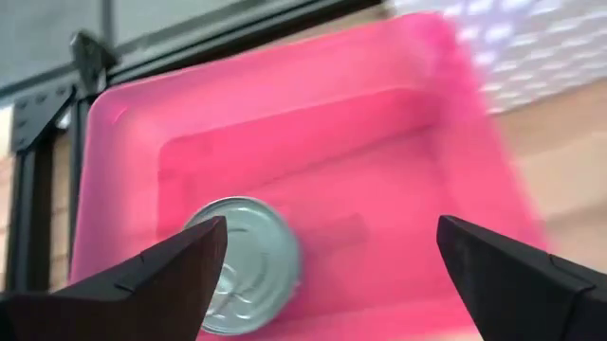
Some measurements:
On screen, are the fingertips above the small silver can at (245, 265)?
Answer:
Yes
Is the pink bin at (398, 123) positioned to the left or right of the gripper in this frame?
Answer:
Right
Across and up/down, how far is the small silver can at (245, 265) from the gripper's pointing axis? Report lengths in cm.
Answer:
4.9 cm to the left / 6.7 cm down
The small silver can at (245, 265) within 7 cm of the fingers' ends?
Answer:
No
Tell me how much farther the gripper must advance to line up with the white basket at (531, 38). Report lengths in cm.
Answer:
7.1 cm
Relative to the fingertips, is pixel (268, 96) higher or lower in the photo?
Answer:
Higher
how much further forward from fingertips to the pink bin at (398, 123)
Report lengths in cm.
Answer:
15.1 cm
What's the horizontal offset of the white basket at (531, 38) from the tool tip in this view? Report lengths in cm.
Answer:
10.3 cm to the right
